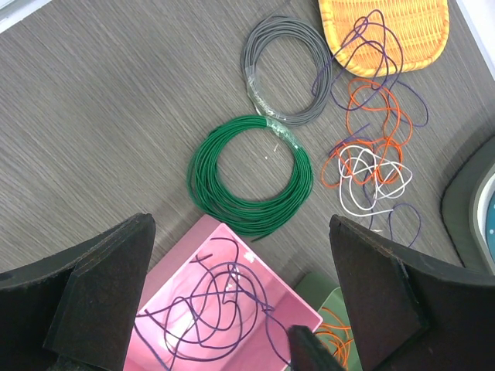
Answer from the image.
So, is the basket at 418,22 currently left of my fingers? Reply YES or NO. NO
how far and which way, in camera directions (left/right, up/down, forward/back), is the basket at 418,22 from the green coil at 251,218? right 22.5 cm, then up 25.5 cm, then forward 6.2 cm
